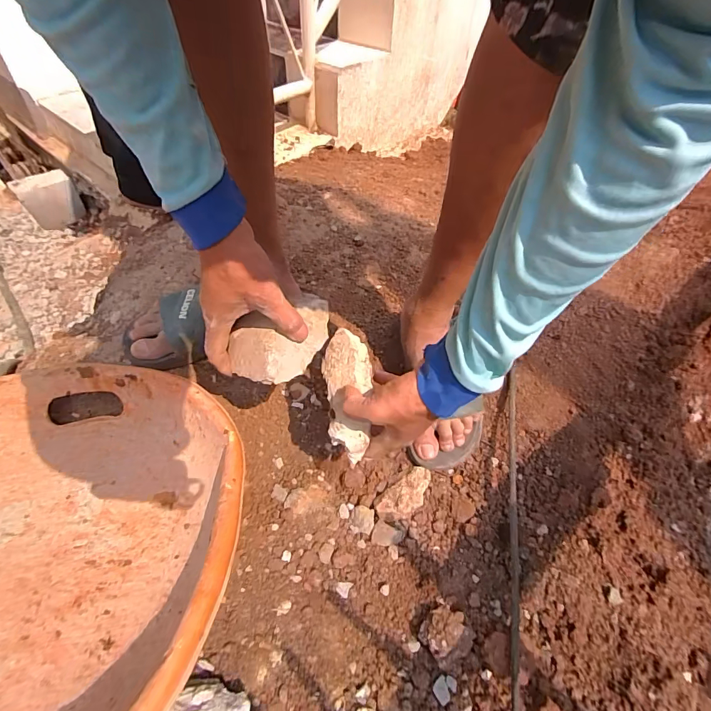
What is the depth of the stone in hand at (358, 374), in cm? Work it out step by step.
Endpoints: (350, 331), (350, 464)
Physical size ≈ 14.0 cm
Size in pixels = 464 − 331 = 133 px
Focal length ≈ 400 px
Distance = focal length × physical size ÷ size in pixels = 400 × 14.0 ÷ 133 = 42.1 cm
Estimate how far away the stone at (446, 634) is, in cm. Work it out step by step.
Endpoints: (429, 611), (465, 657)
Physical size ≈ 5.8 cm
Size in pixels = √((465 − 429)² + (657 − 611)²) = 58 px
Distance = focal length × physical size ÷ size in pixels = 400 × 5.8 ÷ 58 = 40.0 cm
